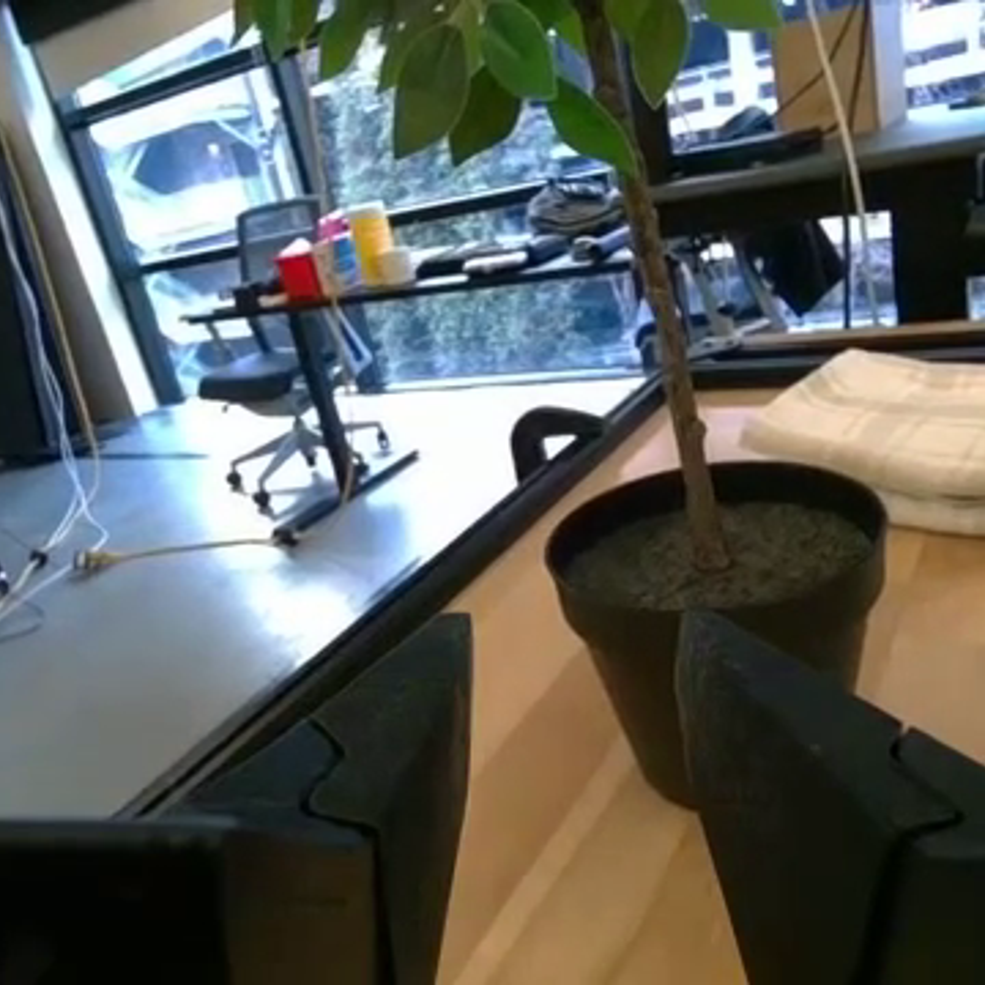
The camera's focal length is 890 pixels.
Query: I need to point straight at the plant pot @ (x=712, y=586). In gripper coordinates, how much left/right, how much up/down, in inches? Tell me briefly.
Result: Shift 2.5 in right and 3.2 in down.
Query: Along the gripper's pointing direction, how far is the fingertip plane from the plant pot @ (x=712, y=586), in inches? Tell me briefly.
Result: Around 7.4 in to go.
